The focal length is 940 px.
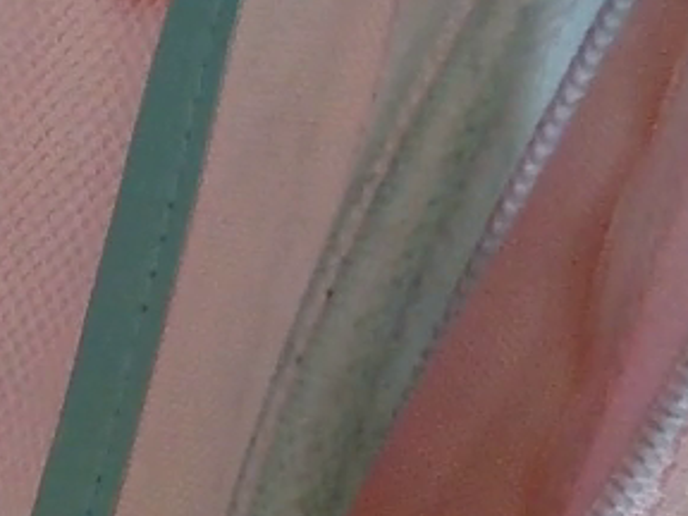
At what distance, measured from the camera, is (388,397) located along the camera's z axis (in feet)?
0.224

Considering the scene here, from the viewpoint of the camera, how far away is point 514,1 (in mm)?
70

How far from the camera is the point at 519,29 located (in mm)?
70

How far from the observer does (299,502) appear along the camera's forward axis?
0.066 meters
